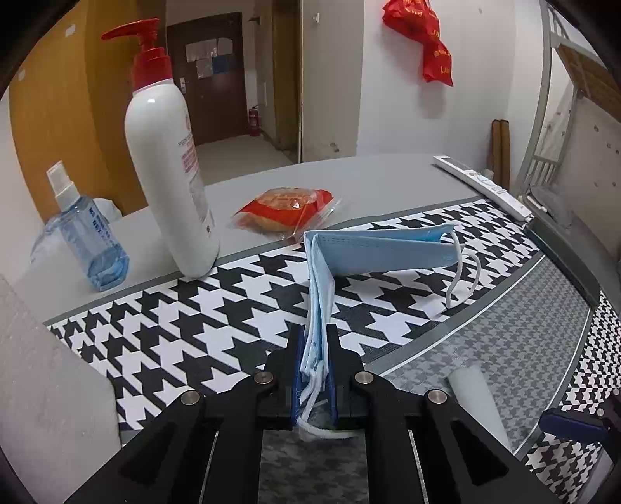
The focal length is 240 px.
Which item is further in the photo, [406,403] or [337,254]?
[337,254]

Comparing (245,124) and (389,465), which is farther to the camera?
(245,124)

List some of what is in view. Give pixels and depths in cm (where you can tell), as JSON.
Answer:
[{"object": "red snack packet", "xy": [287, 207], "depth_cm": 20.3}, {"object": "white pump bottle", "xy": [167, 163], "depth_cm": 11.0}, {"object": "blue spray bottle", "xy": [85, 240]}, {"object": "white foam box", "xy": [43, 380]}]

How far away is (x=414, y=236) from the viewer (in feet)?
0.49

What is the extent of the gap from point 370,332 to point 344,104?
4.356ft

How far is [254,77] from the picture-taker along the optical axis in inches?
98.31

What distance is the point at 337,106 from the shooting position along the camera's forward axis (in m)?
1.13

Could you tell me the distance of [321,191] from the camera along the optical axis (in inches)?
8.39

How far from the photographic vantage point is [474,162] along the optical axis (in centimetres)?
151.2

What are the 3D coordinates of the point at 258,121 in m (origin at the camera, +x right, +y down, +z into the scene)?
(-0.765, -2.100, 2.846)

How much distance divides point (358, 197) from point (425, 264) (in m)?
0.14

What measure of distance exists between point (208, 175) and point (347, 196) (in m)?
2.29

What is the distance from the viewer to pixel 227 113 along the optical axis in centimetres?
275.7

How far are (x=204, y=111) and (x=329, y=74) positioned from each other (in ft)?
8.12

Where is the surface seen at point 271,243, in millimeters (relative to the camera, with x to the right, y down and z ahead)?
(-36, -22, 204)

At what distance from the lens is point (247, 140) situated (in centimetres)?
286.6

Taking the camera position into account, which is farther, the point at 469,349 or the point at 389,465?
the point at 469,349

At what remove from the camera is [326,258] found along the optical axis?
15.8 cm
